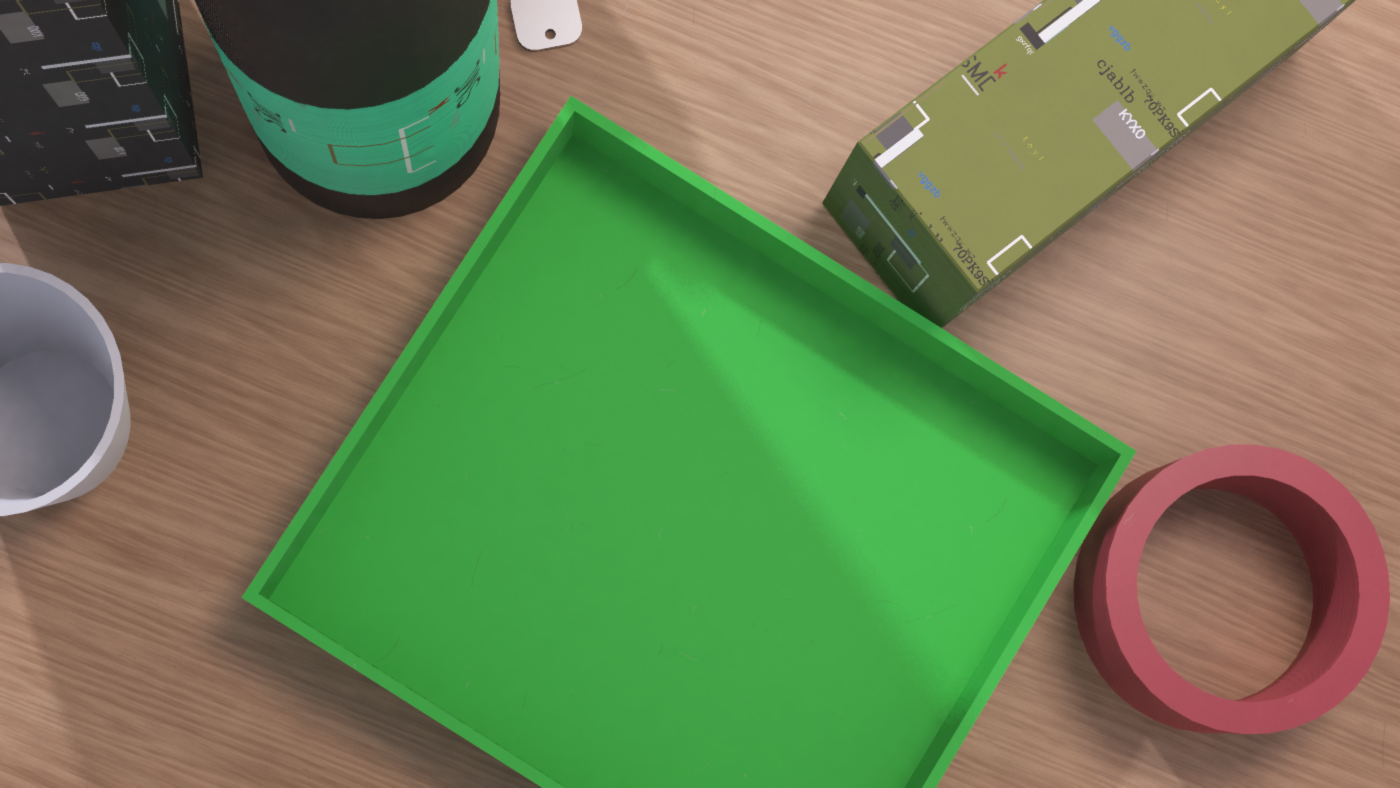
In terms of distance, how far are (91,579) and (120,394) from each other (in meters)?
0.104

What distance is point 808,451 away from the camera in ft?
2.780

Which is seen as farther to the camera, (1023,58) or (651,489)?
(651,489)

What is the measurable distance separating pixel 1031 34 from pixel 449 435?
24.2cm

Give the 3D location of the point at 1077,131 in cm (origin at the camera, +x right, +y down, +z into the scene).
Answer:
(12.2, -8.5, 77.5)

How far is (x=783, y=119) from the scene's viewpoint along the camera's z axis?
2.840 feet

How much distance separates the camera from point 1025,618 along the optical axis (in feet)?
2.660

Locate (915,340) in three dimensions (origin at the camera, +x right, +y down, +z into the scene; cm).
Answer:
(7.5, -1.9, 84.1)

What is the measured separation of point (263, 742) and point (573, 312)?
0.183m

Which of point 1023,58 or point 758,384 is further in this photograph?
point 758,384

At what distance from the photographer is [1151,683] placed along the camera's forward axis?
800 millimetres

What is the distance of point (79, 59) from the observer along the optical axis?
0.687 m

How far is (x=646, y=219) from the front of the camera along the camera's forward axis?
0.854 m

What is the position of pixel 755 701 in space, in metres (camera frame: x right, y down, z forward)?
(0.019, 0.107, 0.834)

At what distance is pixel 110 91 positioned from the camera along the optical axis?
2.373 ft

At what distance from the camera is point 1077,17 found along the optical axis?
78.1 centimetres

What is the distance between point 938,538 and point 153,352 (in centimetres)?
28.2

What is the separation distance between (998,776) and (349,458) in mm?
250

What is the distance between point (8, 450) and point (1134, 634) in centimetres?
38.7

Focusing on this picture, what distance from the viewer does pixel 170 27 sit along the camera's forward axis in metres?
0.813
